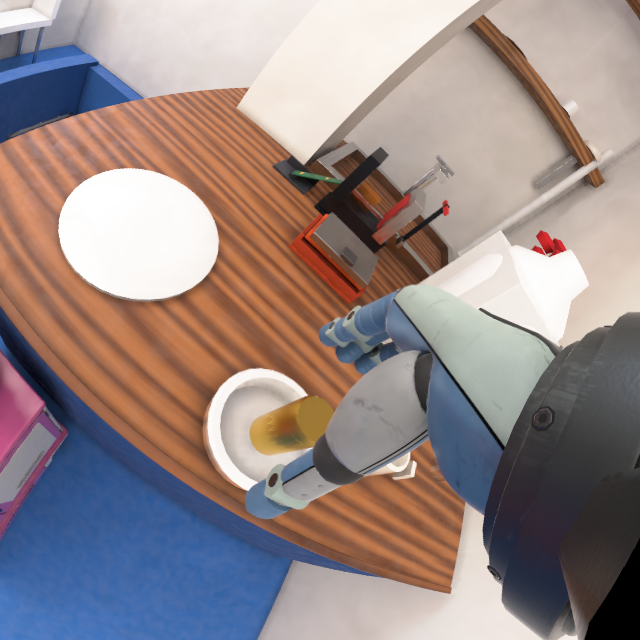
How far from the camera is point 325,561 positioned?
75.4cm

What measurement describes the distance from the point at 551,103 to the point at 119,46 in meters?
3.29

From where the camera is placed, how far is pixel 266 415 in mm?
427

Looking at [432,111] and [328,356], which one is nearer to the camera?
[328,356]

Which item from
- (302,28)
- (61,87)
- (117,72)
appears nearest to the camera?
(302,28)

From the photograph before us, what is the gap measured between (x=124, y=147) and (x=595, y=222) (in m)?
1.94

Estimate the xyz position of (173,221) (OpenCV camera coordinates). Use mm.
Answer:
(-291, -196, 557)

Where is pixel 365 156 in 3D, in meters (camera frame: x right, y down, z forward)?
(0.228, -0.819, 1.414)

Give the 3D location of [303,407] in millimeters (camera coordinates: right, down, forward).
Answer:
(-20, 106, 371)

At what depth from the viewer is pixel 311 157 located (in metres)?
1.04

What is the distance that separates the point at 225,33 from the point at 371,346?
2.45 metres

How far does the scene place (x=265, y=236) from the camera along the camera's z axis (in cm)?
74.5

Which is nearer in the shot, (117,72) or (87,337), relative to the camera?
(87,337)

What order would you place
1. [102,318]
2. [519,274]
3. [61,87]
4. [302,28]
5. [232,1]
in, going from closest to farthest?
[102,318]
[519,274]
[302,28]
[61,87]
[232,1]

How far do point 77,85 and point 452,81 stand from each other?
2162mm

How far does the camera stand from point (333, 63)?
78.0 cm

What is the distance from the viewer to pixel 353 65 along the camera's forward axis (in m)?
0.77

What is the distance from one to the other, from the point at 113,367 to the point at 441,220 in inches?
79.26

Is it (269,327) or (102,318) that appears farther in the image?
(269,327)

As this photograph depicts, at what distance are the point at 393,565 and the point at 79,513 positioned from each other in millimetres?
1086

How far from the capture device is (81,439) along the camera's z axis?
0.90 m

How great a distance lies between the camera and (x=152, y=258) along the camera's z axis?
1.622ft

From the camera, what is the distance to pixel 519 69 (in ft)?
3.33
